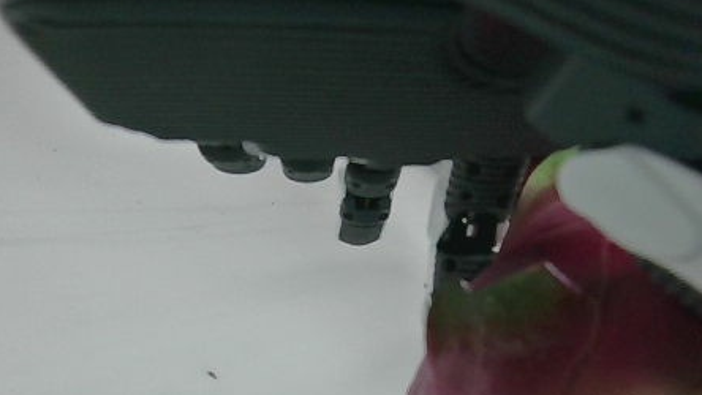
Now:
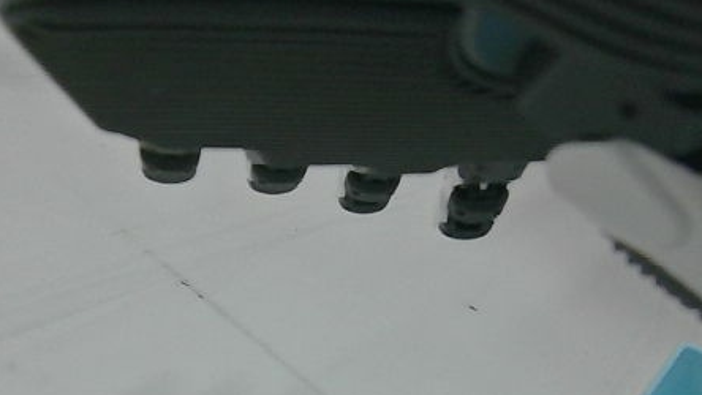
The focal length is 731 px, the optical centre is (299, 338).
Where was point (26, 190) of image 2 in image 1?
out of view
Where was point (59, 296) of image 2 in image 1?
out of view
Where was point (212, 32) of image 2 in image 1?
on the gripper
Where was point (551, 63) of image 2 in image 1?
on the gripper
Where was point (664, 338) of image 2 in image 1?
out of view
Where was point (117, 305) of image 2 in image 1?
out of view
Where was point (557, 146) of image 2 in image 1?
on the gripper
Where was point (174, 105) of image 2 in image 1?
on the gripper
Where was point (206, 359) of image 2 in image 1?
out of view
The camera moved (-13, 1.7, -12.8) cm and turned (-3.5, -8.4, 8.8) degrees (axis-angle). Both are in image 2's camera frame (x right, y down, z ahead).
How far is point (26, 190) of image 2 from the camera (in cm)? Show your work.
In image 1: out of view, so can't triangulate
Depth ~ 49.3 cm
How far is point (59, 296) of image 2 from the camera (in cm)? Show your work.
In image 1: out of view, so can't triangulate
Depth ~ 42.4 cm
